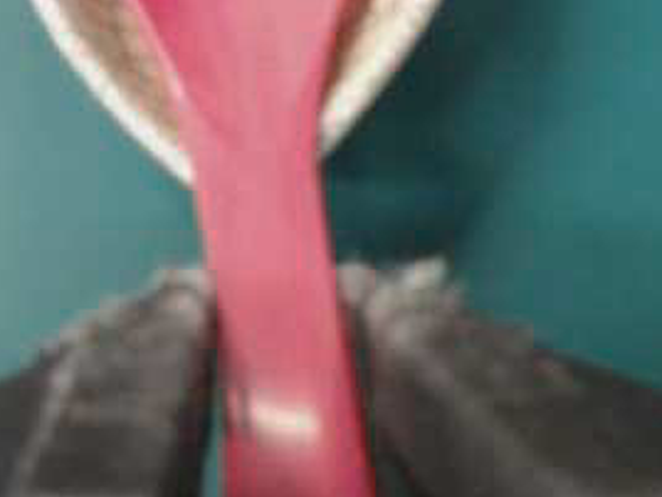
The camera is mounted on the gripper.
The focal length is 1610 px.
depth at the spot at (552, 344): 0.210m
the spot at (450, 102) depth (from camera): 0.223m
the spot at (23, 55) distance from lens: 0.223m
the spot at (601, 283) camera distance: 0.213m
